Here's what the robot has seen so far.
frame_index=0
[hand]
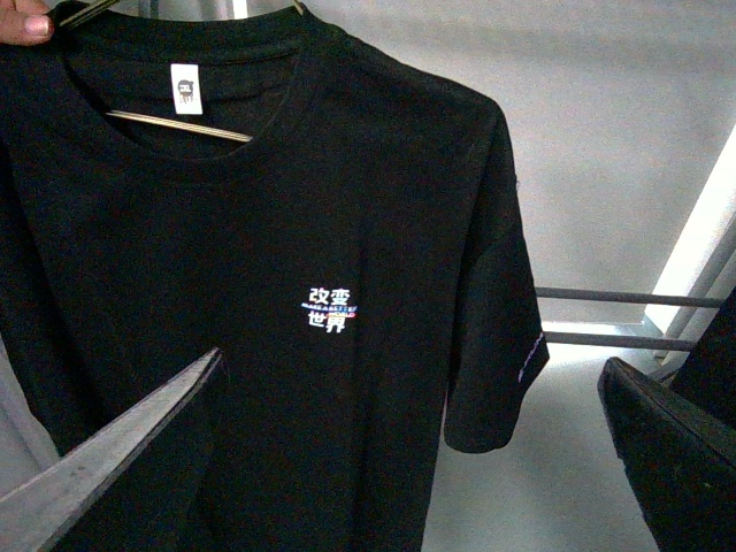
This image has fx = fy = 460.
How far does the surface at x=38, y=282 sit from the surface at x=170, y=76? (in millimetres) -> About 192 millimeters.
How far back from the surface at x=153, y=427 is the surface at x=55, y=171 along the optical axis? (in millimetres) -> About 213 millimeters.
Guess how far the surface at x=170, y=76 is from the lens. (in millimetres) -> About 280 millimeters.
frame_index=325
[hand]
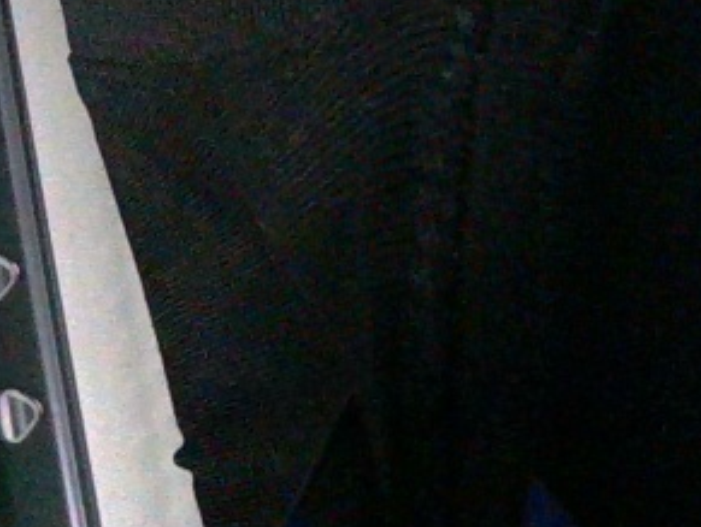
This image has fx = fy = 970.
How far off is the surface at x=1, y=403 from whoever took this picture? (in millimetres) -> About 332 millimeters.
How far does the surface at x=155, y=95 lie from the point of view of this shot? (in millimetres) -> About 124 millimeters.
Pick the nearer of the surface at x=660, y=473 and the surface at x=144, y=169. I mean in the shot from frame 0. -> The surface at x=660, y=473.
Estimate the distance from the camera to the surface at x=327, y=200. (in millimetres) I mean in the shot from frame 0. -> About 306 millimeters.
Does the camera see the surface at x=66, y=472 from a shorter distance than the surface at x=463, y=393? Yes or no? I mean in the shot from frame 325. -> No.
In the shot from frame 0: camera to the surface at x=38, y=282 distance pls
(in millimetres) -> About 345 millimeters.
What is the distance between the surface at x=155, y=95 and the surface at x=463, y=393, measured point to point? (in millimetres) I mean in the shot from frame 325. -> About 71 millimeters.
